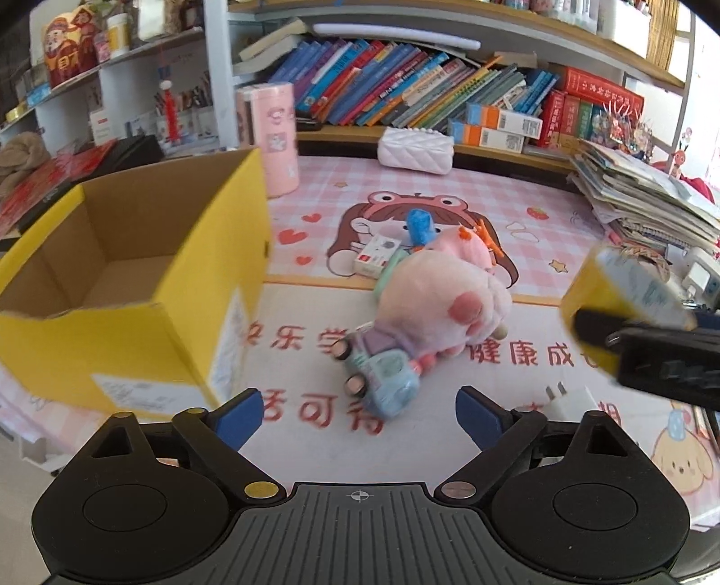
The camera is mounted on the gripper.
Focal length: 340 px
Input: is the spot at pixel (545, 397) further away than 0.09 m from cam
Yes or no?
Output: yes
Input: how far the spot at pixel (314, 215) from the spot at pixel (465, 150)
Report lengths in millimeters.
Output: roughly 341 mm
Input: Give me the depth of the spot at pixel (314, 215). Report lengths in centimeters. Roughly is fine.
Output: Depth: 42 cm.
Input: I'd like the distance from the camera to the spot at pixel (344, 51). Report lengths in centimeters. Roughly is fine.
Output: Approximately 51 cm.
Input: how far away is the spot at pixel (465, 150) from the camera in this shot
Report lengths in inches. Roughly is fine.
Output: I'd estimate 22 in.
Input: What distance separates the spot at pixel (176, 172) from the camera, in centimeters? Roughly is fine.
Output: I'd estimate 30 cm.
